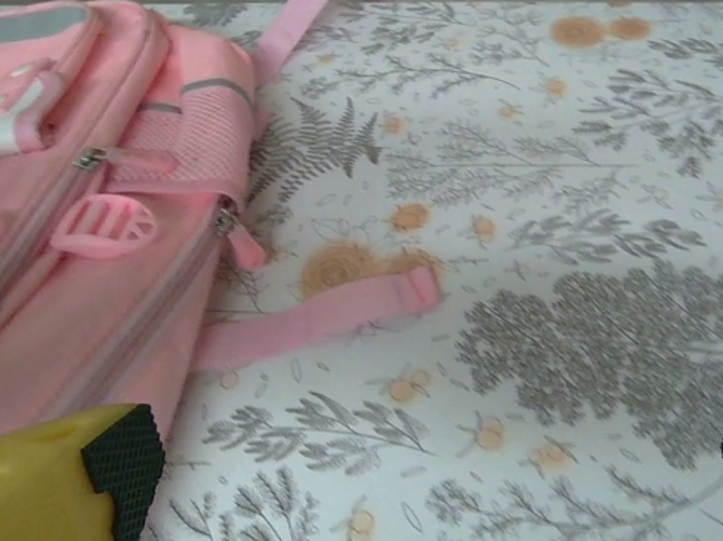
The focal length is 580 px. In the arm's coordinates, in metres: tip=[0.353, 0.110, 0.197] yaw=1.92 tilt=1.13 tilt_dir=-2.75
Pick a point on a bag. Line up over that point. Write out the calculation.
Bag: at (61, 238)
Where the gripper would land: below the image
Error right in the image ~ -0.178 m
Error up in the image ~ 0.124 m
Image right, in the arm's axes = (cos(yaw), sin(yaw)) = (cos(1.92), sin(1.92)) = (-0.342, 0.940)
Image up, in the arm's axes = (-sin(yaw), cos(yaw)) = (-0.940, -0.342)
Move = error right * image right + error up * image up = -0.178 * (-0.342, 0.940) + 0.124 * (-0.940, -0.342) = (-0.056, -0.210) m
New position = tip + move = (0.353, 0.110) + (-0.056, -0.210) = (0.297, -0.100) m
Distance to move = sqrt((-0.056)**2 + (-0.210)**2) = 0.217 m
Lined up before the move (within 0.02 m)? 0.217 >= 0.02, so no
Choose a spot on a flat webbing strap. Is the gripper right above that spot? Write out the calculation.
Flat webbing strap: at (320, 320)
Where the gripper would land: below the image
Error right in the image ~ -0.078 m
Error up in the image ~ 0.120 m
Image right, in the arm's axes = (cos(yaw), sin(yaw)) = (cos(1.92), sin(1.92)) = (-0.342, 0.940)
Image up, in the arm's axes = (-sin(yaw), cos(yaw)) = (-0.940, -0.342)
Move = error right * image right + error up * image up = -0.078 * (-0.342, 0.940) + 0.120 * (-0.940, -0.342) = (-0.086, -0.114) m
New position = tip + move = (0.353, 0.110) + (-0.086, -0.114) = (0.267, -0.004) m
Distance to move = sqrt((-0.086)**2 + (-0.114)**2) = 0.143 m
Lined up (within 0.02 m)? 0.143 >= 0.02, so no
